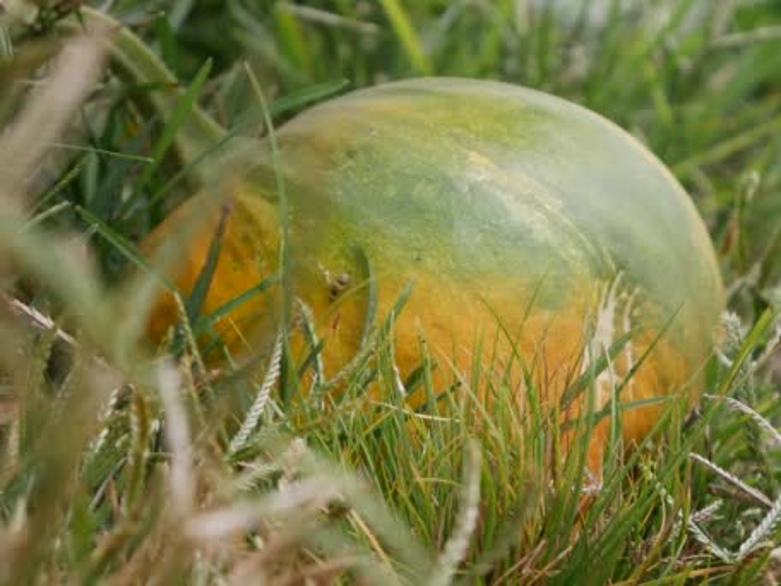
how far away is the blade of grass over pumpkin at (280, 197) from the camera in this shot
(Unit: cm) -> 86.3 centimeters
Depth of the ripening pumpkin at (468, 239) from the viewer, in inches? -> 35.1 inches
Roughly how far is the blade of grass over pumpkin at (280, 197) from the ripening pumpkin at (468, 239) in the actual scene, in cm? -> 8.2 centimeters
